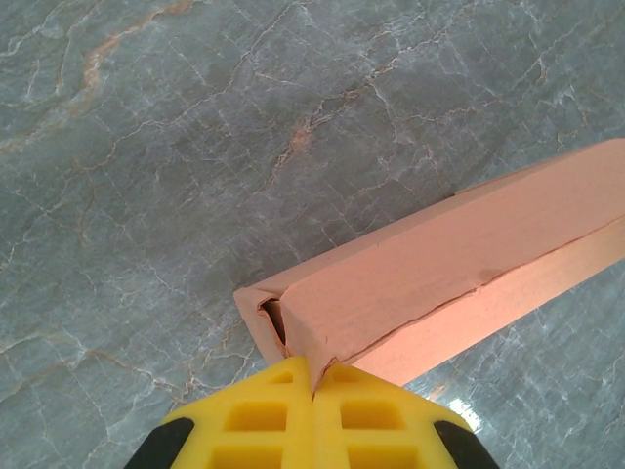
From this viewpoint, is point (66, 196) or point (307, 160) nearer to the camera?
point (66, 196)

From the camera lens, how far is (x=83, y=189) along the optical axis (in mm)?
189

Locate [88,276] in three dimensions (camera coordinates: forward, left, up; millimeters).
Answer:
(185, 106, -20)

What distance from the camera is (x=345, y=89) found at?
23.4 centimetres

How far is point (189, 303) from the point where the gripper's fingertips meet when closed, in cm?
11.9

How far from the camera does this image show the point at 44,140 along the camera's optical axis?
0.187m

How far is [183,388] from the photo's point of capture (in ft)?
0.623

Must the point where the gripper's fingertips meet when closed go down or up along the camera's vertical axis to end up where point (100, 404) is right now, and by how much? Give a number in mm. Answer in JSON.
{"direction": "down", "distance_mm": 45}

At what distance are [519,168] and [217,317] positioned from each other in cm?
22.0

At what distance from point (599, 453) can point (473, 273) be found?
24.8 cm

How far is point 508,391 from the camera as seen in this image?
23.7cm

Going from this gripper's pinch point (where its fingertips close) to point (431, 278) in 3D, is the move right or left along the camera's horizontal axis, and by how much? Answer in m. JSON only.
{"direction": "right", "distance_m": 0.030}

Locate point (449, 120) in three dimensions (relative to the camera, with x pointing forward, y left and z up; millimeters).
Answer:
(251, -93, 75)

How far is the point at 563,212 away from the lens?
0.387 feet

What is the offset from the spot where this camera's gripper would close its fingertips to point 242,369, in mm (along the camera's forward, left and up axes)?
(105, 35, -35)

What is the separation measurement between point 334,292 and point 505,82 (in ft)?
0.817

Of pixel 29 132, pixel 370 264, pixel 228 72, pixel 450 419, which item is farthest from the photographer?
pixel 228 72

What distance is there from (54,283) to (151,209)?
0.185 feet

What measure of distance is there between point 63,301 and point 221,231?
8.1cm

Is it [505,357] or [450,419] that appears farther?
[505,357]

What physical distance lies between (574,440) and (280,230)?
0.233m

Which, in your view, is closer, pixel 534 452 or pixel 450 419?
pixel 450 419

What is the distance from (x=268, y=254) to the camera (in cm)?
20.9

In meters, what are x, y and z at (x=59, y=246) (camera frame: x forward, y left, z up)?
(0.183, 0.120, -0.005)

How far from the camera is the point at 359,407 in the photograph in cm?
7.1

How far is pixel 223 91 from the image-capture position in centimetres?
21.4

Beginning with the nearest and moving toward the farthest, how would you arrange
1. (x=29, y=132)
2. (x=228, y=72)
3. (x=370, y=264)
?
(x=370, y=264) → (x=29, y=132) → (x=228, y=72)
